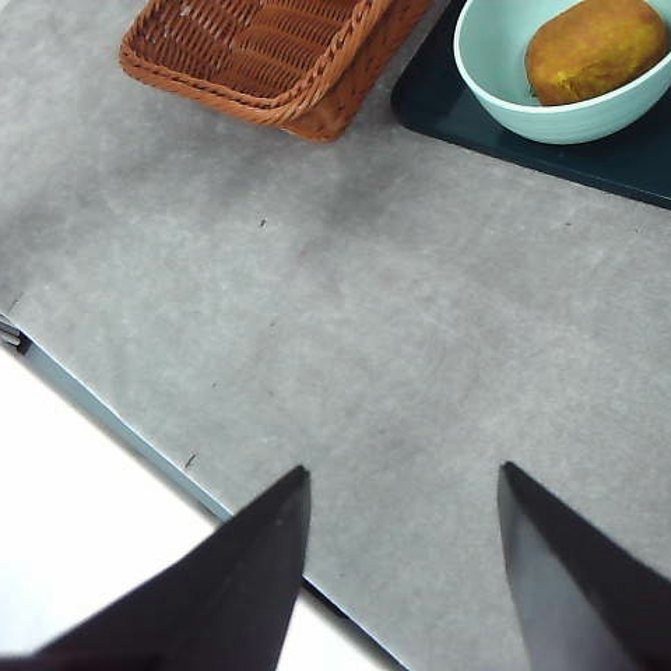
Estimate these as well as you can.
For this frame, decide whether the end effector is aligned with the wicker basket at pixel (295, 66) to within 5.1 cm. Answer: no
For this frame, decide whether the end effector is aligned with the bowl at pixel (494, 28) to within 5 cm. Answer: no
How far into the scene is the wicker basket, counting from the camera in cm? Roughly is fine. Answer: 45 cm
